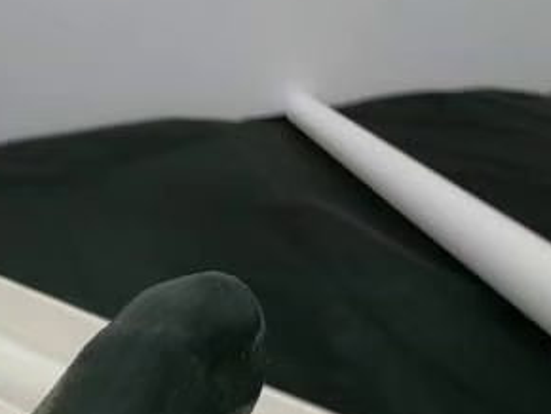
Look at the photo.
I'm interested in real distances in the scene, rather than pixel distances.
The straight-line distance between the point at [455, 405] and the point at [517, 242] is ten centimetres.
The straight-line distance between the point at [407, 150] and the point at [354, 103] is ten centimetres.
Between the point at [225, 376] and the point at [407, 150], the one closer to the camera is the point at [225, 376].
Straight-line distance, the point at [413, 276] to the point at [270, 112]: twenty-seven centimetres.
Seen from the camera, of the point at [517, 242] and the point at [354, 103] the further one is the point at [354, 103].
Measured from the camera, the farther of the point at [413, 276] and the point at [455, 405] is the point at [413, 276].
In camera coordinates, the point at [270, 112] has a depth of sixty-four centimetres.
